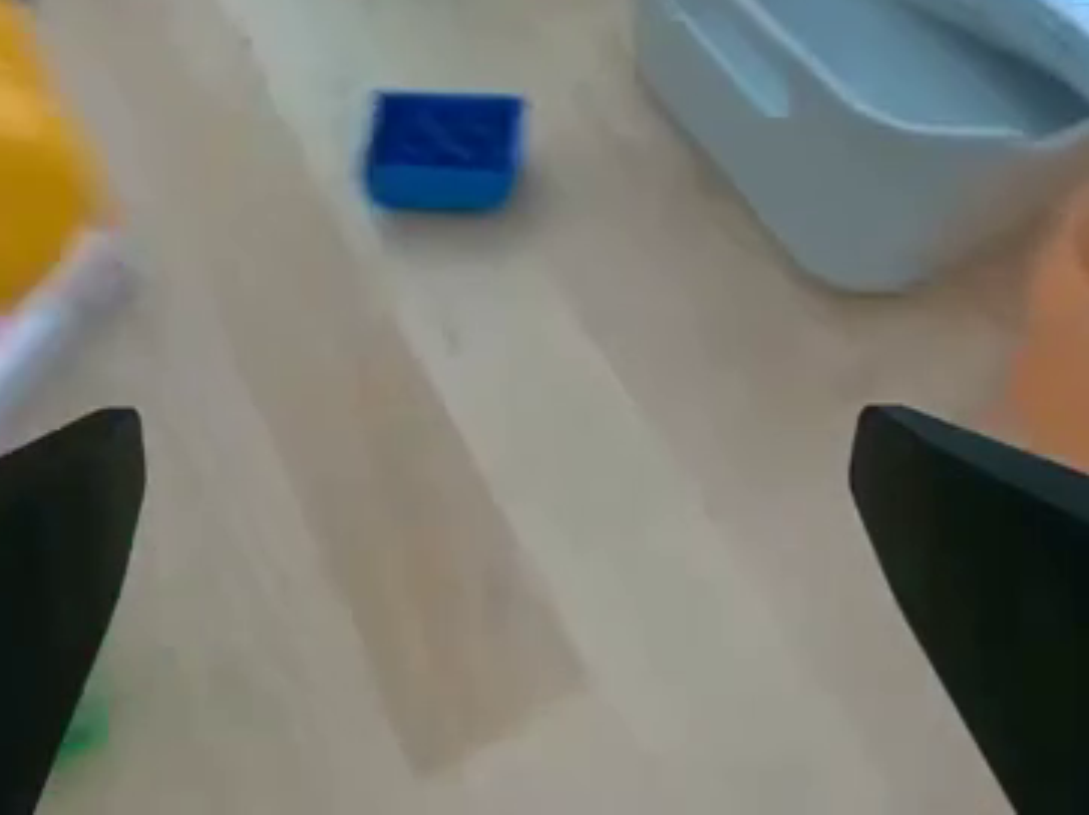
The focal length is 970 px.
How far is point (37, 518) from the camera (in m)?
0.082
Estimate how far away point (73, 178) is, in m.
0.104
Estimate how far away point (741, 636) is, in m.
0.229
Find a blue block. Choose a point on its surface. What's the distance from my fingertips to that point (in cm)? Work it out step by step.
Where the fingertips would meet: pixel (495, 445), depth ≈ 10.9 cm
Blue block: pixel (446, 136), depth ≈ 30.0 cm
Forward = object depth - fingertip depth = 30.0 - 10.9 = 19.1 cm
Right of the fingertips ≈ 0.4 cm
Down from the fingertips ≈ -6.3 cm
Total distance = √(forward² + right² + down²) = √(19.1² + 0.4² + (-6.3)²) = 20.1 cm
